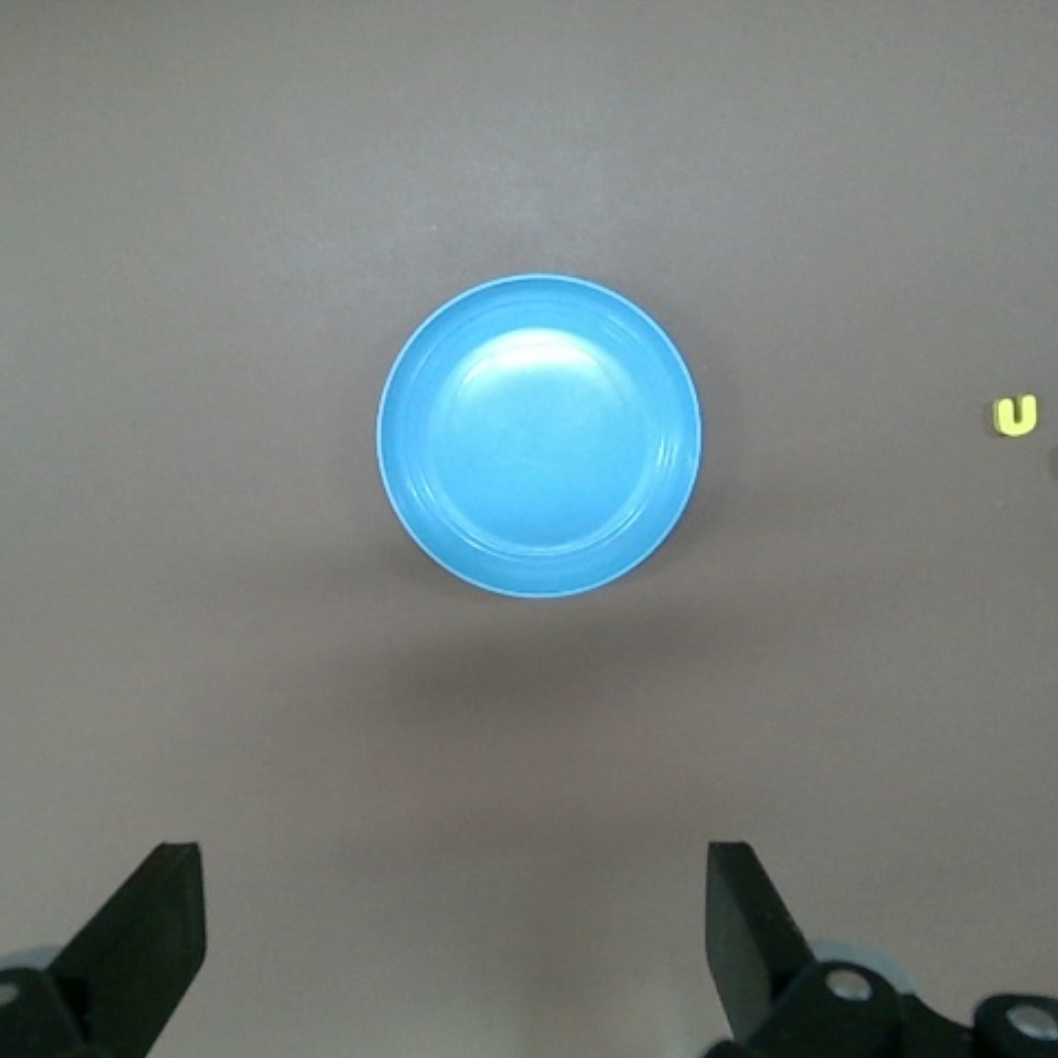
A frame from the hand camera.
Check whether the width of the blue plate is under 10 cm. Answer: Nope.
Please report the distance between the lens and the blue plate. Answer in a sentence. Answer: From the viewpoint of this photo, the blue plate is 53.6 cm away.
